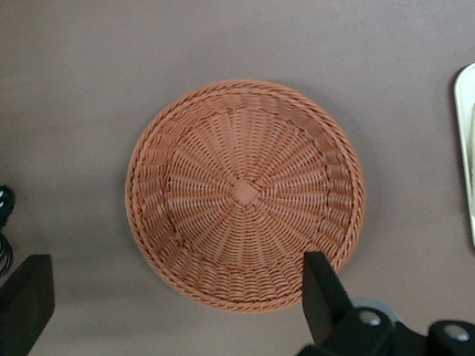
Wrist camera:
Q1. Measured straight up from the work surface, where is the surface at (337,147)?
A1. about 50 mm

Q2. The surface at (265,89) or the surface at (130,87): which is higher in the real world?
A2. the surface at (265,89)

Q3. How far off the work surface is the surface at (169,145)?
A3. about 22 mm

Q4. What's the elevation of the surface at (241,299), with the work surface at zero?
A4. about 47 mm

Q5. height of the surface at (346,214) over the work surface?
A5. about 43 mm

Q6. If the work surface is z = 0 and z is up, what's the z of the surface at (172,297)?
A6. about 0 mm

